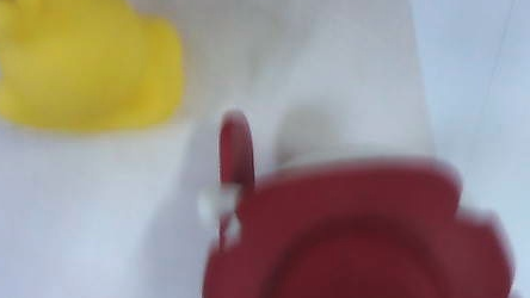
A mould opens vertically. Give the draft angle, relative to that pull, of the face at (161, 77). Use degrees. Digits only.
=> 21
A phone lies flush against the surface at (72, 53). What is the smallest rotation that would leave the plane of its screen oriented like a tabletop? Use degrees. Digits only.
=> 40
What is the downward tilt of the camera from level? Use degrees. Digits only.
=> 82
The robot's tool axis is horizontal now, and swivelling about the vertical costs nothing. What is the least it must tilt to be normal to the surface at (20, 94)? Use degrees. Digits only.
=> 43
